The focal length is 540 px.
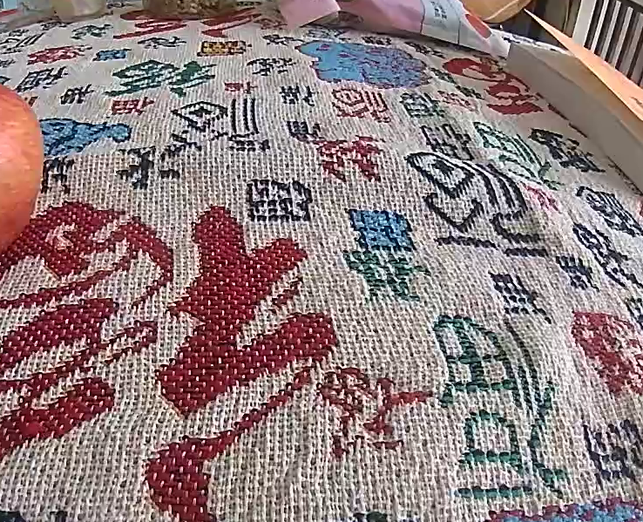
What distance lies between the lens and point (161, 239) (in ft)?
0.585

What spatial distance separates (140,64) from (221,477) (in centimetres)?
28.4

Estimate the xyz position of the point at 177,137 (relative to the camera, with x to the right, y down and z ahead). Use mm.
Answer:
(-63, -59, 237)

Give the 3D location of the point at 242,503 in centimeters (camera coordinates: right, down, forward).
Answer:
(-1.7, 5.3, 10.8)

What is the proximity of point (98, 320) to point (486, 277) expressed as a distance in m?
0.130

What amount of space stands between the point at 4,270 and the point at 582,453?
190mm

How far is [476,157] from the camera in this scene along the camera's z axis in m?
0.257

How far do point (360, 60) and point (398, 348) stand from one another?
262 mm

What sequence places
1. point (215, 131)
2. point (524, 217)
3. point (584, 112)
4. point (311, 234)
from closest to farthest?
point (311, 234), point (524, 217), point (215, 131), point (584, 112)

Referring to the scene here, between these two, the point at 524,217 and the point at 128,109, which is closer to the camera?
the point at 524,217

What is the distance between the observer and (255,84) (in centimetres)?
29.7

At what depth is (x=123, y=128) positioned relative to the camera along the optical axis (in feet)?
0.788

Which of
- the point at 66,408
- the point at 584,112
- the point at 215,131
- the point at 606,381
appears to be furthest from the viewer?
the point at 584,112

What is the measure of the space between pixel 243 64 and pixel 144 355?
239 millimetres

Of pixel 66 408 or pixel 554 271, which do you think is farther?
pixel 554 271

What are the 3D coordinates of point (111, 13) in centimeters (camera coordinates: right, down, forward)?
(-17.4, -23.7, 43.0)

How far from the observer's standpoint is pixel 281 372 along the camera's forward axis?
0.141 metres

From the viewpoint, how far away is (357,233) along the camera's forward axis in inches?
7.66

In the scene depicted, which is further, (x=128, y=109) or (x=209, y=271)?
(x=128, y=109)

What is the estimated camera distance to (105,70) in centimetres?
30.6

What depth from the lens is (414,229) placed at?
203 mm

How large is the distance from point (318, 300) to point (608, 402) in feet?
0.325

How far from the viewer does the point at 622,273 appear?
0.683 feet
